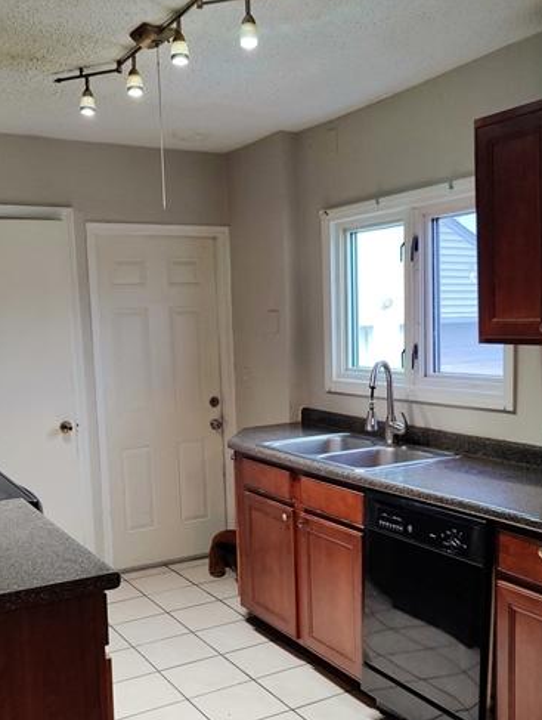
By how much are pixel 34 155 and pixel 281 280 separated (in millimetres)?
1460

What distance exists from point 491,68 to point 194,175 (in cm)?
209

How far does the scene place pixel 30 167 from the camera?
415 cm

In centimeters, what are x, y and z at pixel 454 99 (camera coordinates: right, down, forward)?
(75, -105, 318)

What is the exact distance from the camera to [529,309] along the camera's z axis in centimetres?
245

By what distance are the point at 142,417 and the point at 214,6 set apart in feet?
8.46

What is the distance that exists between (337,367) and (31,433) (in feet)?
5.60

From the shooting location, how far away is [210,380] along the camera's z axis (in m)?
4.78

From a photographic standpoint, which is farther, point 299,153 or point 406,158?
point 299,153

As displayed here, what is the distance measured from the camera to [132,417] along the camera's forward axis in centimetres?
451

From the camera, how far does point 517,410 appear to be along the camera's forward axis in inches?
114

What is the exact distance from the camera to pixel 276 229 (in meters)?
4.26

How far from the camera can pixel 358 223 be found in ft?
12.5

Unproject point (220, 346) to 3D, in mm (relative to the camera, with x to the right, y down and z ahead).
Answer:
(-312, -78, 4791)

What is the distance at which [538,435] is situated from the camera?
2.82 meters

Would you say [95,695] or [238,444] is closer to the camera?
[95,695]

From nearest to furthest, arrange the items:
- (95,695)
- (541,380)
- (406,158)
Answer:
1. (95,695)
2. (541,380)
3. (406,158)

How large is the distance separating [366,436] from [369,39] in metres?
1.72

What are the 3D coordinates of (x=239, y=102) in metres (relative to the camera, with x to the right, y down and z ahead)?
(-0.14, -1.17, 3.59)

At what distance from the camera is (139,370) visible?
4540 millimetres

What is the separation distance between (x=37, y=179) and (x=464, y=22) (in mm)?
2422

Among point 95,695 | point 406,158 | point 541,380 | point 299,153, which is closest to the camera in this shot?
point 95,695

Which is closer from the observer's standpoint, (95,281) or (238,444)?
(238,444)
